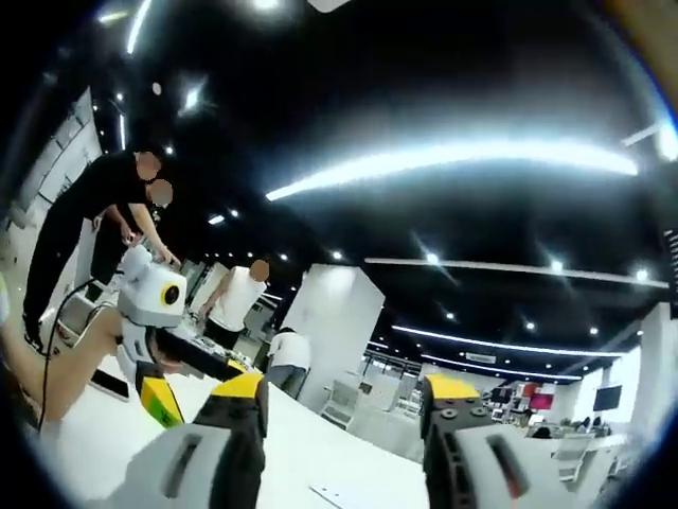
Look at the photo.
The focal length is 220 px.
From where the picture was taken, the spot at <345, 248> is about 11.7 feet away.
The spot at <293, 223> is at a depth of 11.6 feet.
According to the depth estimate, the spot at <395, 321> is 16.5 feet from the camera.
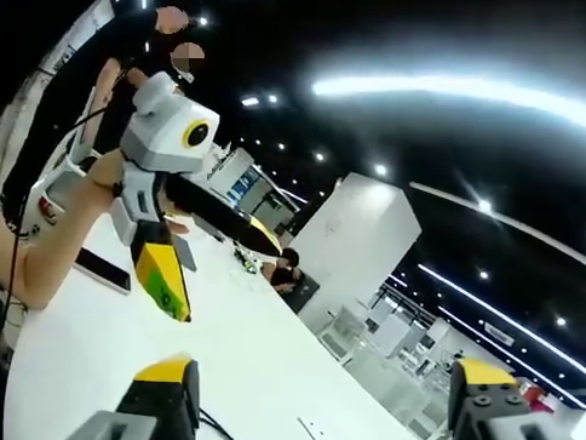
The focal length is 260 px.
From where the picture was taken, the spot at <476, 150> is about 6.8 feet away.
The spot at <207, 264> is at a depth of 3.5 feet.
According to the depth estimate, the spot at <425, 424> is 4.4 feet from the camera.
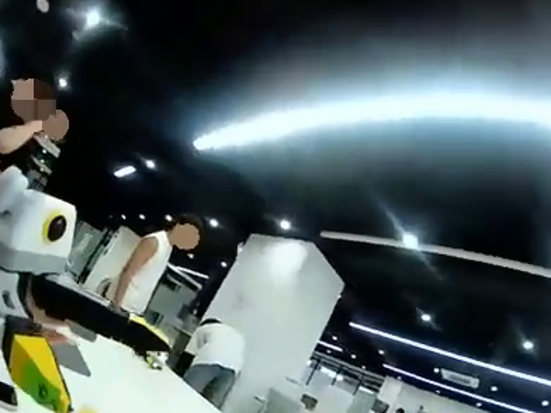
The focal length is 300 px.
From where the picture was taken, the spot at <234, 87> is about 8.4 feet away.
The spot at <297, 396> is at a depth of 7.2 feet.
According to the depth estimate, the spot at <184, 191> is 14.1 feet from the camera.
